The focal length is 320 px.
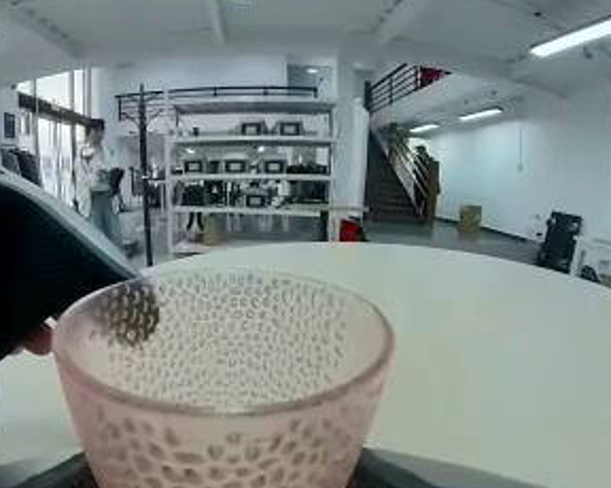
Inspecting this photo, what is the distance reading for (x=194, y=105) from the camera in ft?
11.617

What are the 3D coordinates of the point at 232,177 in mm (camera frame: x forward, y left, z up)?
(3694, 834, 801)

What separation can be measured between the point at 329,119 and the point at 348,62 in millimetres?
818

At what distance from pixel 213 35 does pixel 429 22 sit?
105.05 inches

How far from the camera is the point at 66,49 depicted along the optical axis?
3.107 m

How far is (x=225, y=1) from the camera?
3.118 metres

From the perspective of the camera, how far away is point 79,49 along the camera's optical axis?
3384 mm

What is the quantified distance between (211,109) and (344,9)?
6.506 ft

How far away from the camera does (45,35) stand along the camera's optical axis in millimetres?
2633

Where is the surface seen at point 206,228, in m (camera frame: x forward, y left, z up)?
(4.020, 1.262, 0.228)

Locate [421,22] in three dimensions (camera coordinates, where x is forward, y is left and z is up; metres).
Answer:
(3.652, -1.506, 2.686)

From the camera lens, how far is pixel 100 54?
3534 millimetres

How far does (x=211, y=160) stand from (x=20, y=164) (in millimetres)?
3612

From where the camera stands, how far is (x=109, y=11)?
2793mm

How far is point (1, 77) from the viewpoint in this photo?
10.408 ft

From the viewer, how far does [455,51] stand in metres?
4.289
